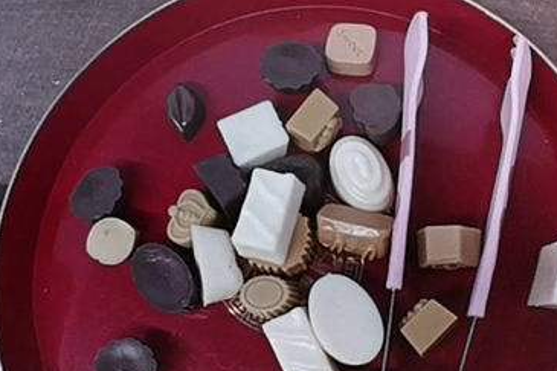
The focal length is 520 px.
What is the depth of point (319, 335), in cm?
20.0
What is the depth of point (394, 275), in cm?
19.7
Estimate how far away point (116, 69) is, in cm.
27.5
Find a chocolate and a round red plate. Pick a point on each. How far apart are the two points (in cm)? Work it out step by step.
Chocolate: pixel (287, 226), depth ≈ 21.0 cm
Round red plate: pixel (52, 292), depth ≈ 25.0 cm
Gap across the image ≈ 13.0 cm
Depth gap = 25.0 - 21.0 = 4.0 cm
Distance = √(gap across the image² + depth gap²) = √(13.0² + 4.0²) = 13.6 cm
